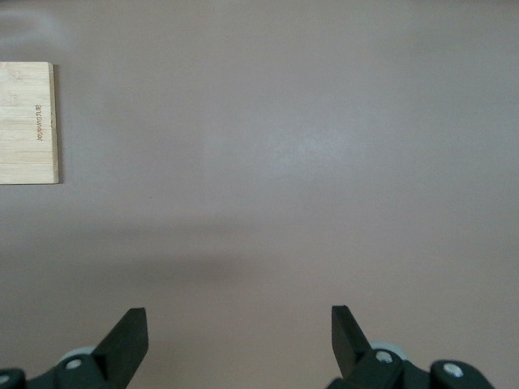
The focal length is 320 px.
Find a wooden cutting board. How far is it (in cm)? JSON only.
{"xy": [27, 115], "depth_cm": 61.2}
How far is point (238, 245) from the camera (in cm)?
65.4
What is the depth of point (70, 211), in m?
0.642
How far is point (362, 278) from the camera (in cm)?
66.3
